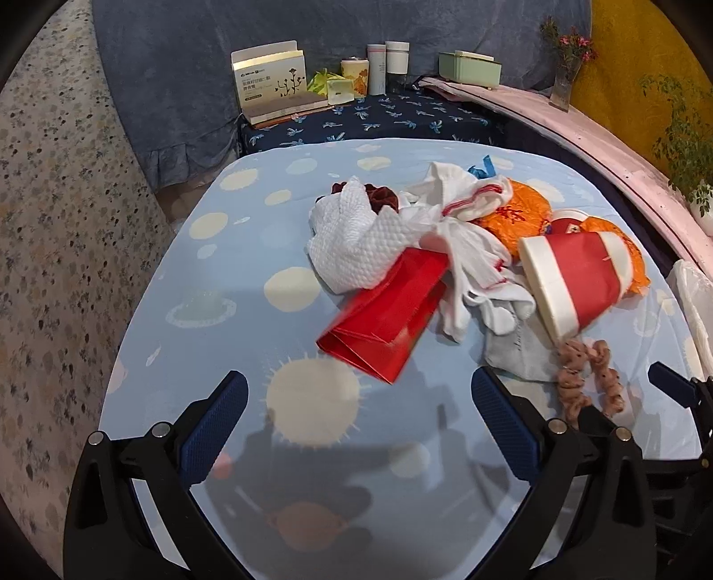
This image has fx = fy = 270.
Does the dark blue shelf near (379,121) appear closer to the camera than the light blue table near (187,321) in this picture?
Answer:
no
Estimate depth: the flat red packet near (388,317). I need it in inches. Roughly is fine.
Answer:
6 inches
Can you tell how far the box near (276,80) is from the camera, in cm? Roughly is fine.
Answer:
59 centimetres
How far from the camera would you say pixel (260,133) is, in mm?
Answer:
530 millimetres
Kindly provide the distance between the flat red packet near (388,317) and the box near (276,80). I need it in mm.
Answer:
795 millimetres
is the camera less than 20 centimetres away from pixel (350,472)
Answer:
yes
